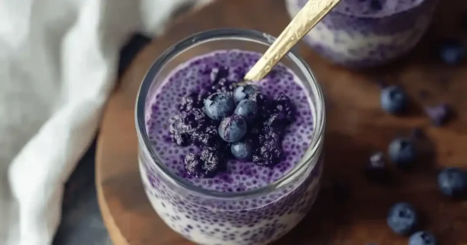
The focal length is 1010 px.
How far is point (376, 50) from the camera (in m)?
0.473
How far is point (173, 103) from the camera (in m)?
0.430
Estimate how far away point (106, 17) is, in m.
0.512
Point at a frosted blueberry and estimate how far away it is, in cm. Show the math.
Location: (219, 106)
Opposite edges: (204, 109), (234, 102)
Apparent span = sqrt((234 - 204)**2 + (109 - 102)**2) = 31 px
Actual span ~ 1.2 cm
Distance from the camera = focal length * actual span / apparent span = 1010 * 1.2 / 31 = 39.1 cm
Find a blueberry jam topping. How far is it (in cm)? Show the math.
Location: (230, 124)
Opposite edges: (169, 132), (295, 116)
Apparent span = sqrt((295 - 169)**2 + (132 - 116)**2) = 127 px
Actual span ~ 5.1 cm
Distance from the camera = focal length * actual span / apparent span = 1010 * 5.1 / 127 = 40.6 cm
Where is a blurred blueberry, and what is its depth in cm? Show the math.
Location: (402, 218)
Opposite edges: (401, 202), (403, 234)
Apparent span = sqrt((403 - 401)**2 + (234 - 202)**2) = 32 px
Actual span ~ 1.4 cm
Distance from the camera = focal length * actual span / apparent span = 1010 * 1.4 / 32 = 44.2 cm
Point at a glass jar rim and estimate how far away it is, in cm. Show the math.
Location: (206, 39)
Opposite edges: (137, 95), (323, 126)
Apparent span = sqrt((323 - 137)**2 + (126 - 95)**2) = 189 px
Actual span ~ 7.8 cm
Distance from the camera = focal length * actual span / apparent span = 1010 * 7.8 / 189 = 41.7 cm
